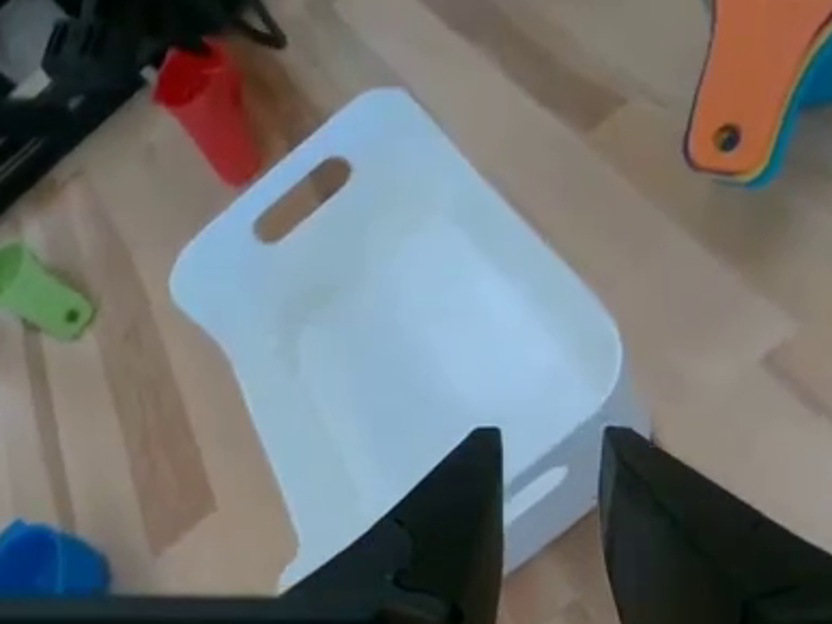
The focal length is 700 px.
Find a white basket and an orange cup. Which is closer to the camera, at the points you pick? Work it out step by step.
White basket: at (411, 293), depth ≈ 34.7 cm
Orange cup: at (790, 13), depth ≈ 25.0 cm
Compare the depths: 25.0 < 34.7
Closer to the camera: orange cup
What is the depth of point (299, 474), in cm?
29.7
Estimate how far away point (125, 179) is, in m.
0.52
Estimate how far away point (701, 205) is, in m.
0.30
